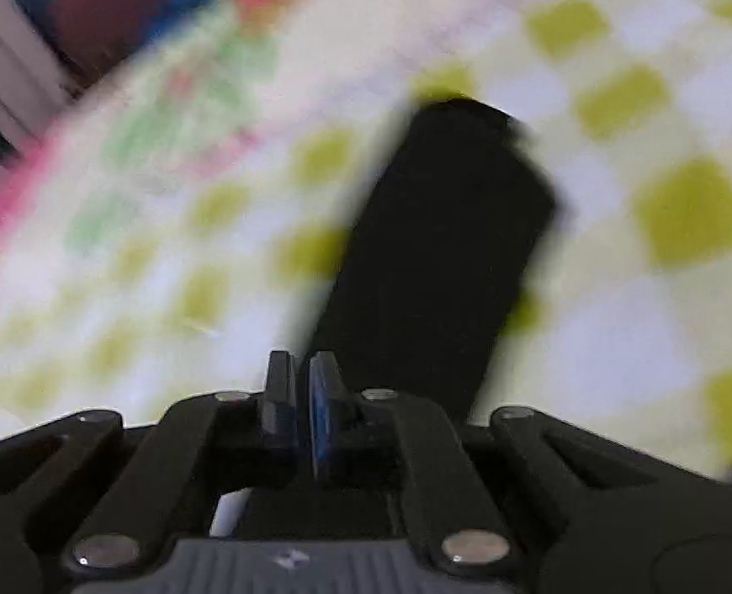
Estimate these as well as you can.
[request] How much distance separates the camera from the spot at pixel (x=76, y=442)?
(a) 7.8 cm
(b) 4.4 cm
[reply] a
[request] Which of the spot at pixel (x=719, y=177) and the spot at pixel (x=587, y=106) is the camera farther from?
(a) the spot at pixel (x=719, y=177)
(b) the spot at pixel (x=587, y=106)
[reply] b
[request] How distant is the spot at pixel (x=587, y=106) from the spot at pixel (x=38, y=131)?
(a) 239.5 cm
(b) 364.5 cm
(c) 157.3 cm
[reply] a
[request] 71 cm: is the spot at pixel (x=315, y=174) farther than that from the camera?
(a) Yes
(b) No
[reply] b
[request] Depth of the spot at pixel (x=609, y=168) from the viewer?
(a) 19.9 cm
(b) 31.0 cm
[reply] b
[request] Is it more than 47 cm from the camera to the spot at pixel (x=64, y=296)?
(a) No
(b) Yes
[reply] b
